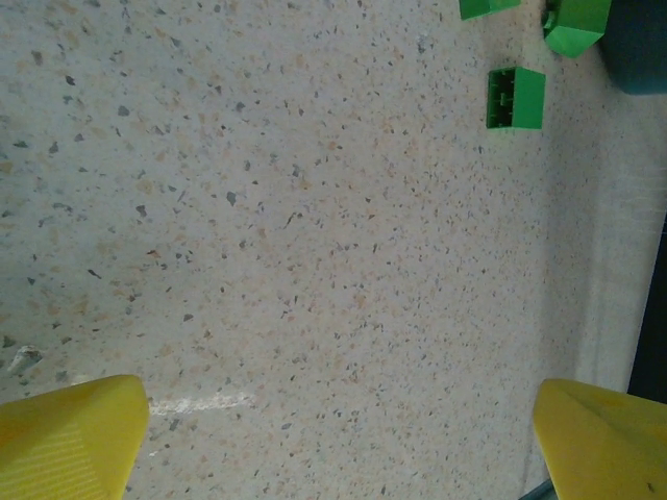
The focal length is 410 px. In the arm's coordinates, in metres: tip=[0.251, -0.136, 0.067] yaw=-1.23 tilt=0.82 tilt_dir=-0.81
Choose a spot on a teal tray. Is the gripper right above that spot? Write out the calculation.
Teal tray: pixel (641, 47)
Spot straight below the gripper: (219, 331)
Error right in the image ~ 0.333 m
Error up in the image ~ 0.149 m
Image right, in the arm's axes = (cos(yaw), sin(yaw)) = (cos(-1.23), sin(-1.23)) = (0.334, -0.942)
Image up, in the arm's axes = (-sin(yaw), cos(yaw)) = (0.942, 0.334)
Move = error right * image right + error up * image up = 0.333 * (0.334, -0.942) + 0.149 * (0.942, 0.334) = (0.252, -0.264) m
Goal = tip + move = (0.251, -0.136) + (0.252, -0.264) = (0.503, -0.400) m
Length of the move = sqrt(0.252**2 + (-0.264)**2) = 0.365 m
Lined up (within 0.02 m)? 0.365 >= 0.02, so no
